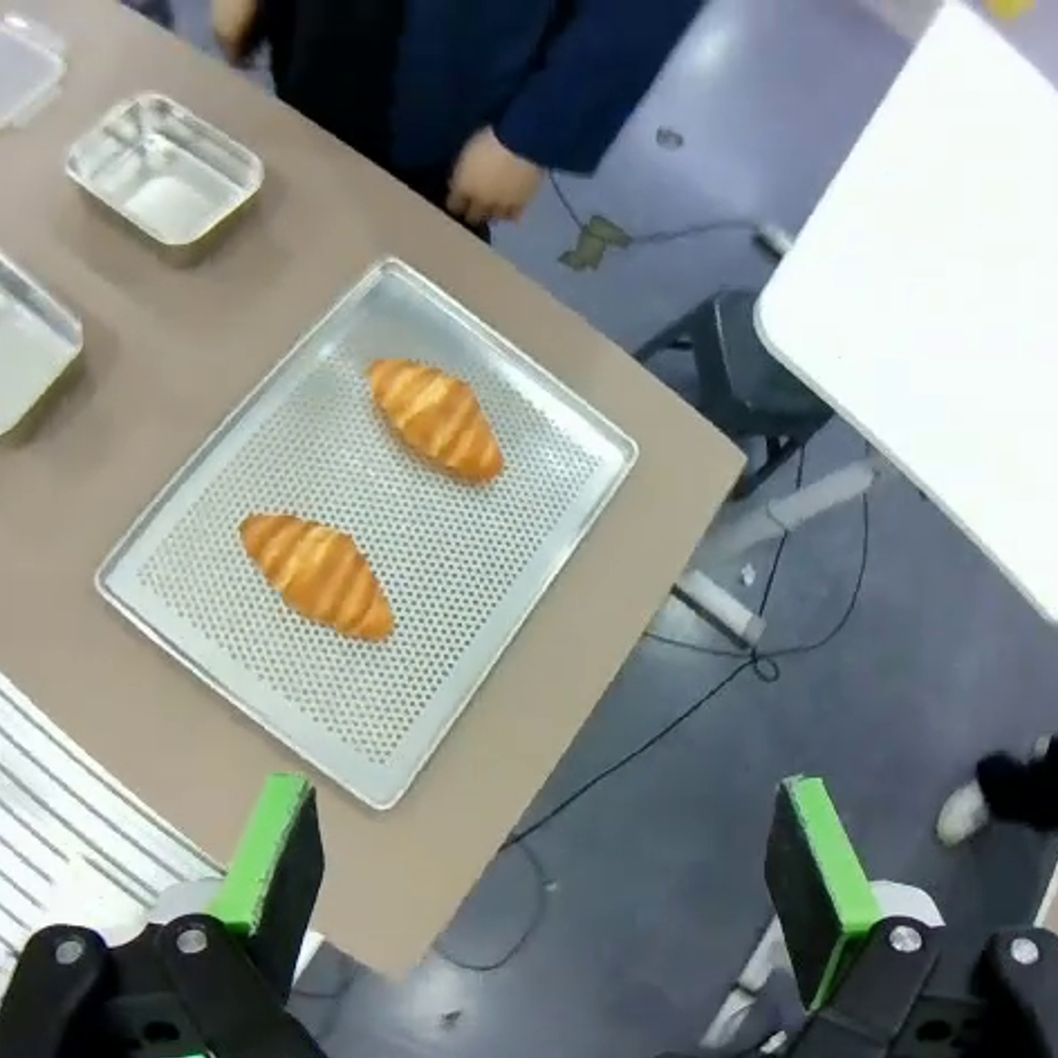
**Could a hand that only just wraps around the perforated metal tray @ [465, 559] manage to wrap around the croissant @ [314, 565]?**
yes

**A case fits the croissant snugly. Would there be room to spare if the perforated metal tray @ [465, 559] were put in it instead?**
no

